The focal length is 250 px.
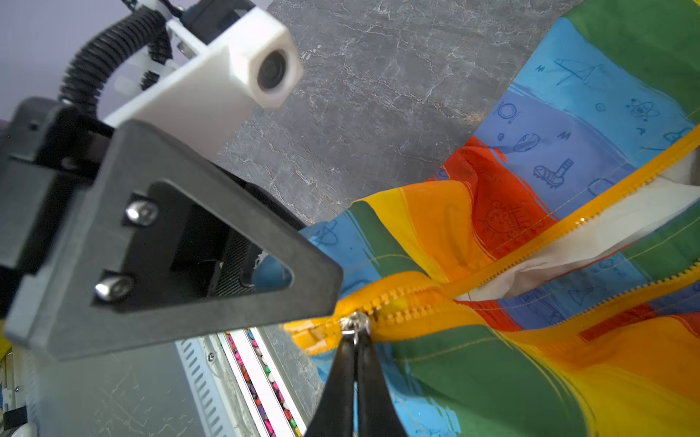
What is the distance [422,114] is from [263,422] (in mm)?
384

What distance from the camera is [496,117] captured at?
22.3 cm

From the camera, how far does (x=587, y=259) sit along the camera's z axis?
6.78 inches

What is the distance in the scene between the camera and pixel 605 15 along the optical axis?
190 mm

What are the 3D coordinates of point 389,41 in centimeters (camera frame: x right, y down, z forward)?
(4.7, -21.1, 32.6)

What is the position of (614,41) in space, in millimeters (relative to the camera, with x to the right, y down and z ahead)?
(199, -121, 187)

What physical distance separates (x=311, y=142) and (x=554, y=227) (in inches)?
11.00

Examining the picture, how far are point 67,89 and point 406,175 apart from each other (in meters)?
0.254

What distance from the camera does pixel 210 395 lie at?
316 mm

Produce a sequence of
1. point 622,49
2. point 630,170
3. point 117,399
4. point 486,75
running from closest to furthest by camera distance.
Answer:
point 630,170 → point 622,49 → point 486,75 → point 117,399

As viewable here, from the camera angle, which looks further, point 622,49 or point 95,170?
point 622,49

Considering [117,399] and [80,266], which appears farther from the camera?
[117,399]

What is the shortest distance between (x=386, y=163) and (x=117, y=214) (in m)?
0.254

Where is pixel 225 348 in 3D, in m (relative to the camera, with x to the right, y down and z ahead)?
(-0.169, 0.170, 0.324)

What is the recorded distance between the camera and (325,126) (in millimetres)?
337

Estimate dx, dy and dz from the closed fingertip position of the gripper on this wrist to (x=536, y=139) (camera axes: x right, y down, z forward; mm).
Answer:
(146, -103, 100)

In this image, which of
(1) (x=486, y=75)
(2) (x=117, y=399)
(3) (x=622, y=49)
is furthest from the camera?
(2) (x=117, y=399)

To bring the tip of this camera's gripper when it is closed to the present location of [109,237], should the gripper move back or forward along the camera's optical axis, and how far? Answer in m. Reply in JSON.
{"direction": "back", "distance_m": 0.029}

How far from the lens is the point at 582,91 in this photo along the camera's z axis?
7.20 inches

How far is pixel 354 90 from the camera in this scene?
1.085 ft

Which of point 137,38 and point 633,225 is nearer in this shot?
point 137,38

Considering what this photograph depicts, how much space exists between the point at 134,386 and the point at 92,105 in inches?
18.99

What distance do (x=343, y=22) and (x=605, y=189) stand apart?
367 mm

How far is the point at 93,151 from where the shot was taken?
0.215 ft

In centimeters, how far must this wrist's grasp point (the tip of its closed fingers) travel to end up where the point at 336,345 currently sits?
1.0

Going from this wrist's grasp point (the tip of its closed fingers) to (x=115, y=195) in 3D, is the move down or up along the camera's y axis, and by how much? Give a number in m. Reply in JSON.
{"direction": "up", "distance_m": 0.054}

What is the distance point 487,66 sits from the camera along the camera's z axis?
270 mm
